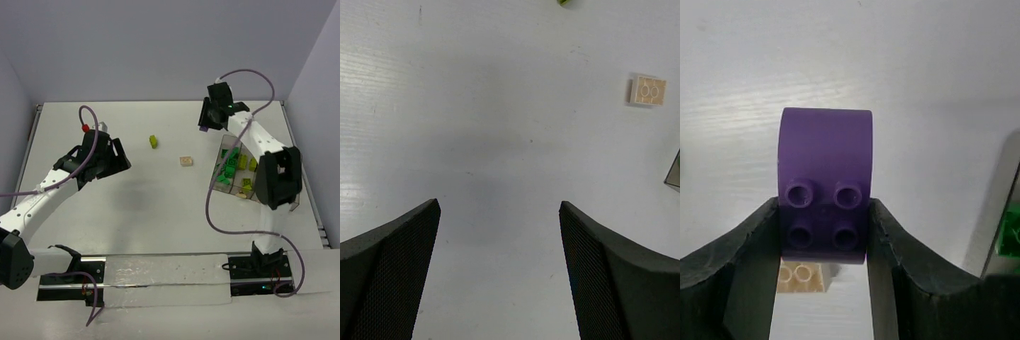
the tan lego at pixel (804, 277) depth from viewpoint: 28.0 cm
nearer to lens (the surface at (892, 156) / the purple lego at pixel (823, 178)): The purple lego at pixel (823, 178)
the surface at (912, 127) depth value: 26.2 cm
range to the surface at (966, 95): 25.0 cm
